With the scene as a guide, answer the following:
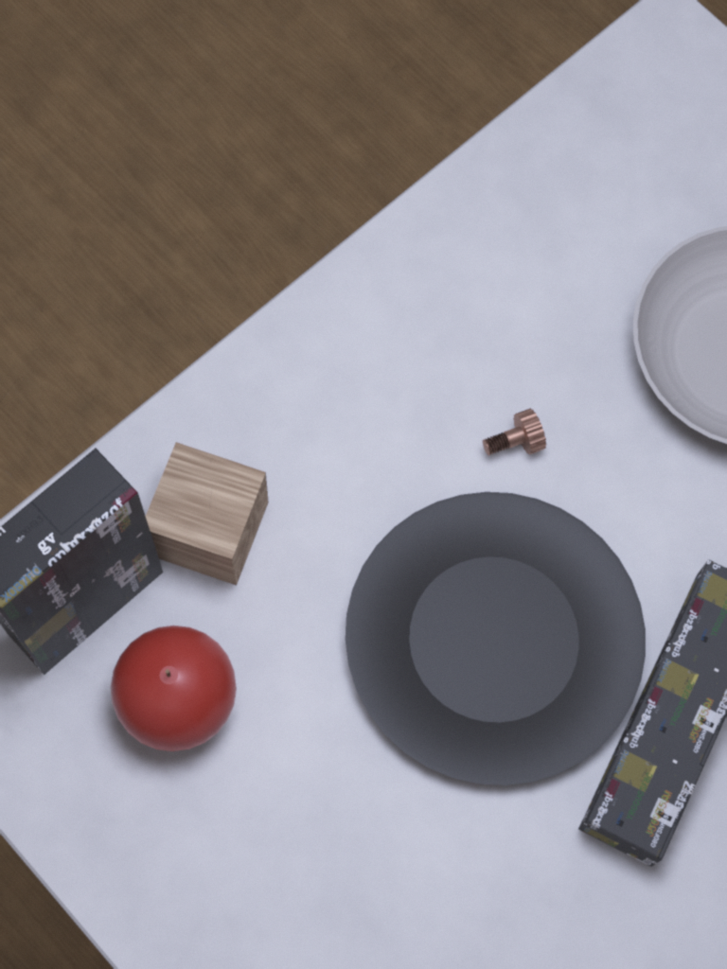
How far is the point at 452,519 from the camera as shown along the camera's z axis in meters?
1.113

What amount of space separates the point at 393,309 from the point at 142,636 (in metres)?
0.294

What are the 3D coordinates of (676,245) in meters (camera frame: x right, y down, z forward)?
(0.211, -0.161, 1.154)

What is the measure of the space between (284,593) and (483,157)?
0.348m

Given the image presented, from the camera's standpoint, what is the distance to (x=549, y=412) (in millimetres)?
1152

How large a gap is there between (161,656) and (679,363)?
0.406 m

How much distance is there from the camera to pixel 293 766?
1071 millimetres

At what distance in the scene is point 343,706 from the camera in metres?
1.084

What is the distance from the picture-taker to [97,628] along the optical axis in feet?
3.594

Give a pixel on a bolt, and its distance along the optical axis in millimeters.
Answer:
[520, 434], 1125 millimeters

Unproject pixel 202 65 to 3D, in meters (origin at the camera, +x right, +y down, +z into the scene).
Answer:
(-0.201, -0.522, 2.138)

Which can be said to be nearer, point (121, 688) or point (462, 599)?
point (121, 688)

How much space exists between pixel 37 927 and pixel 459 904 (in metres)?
0.874

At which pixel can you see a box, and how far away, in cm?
[73, 560], 96.2 cm

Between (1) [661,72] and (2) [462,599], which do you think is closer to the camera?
(2) [462,599]

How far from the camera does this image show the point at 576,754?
1063 mm

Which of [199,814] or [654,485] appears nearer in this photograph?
[199,814]

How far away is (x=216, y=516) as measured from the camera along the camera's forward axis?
1060mm

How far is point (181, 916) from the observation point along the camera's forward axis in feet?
3.410
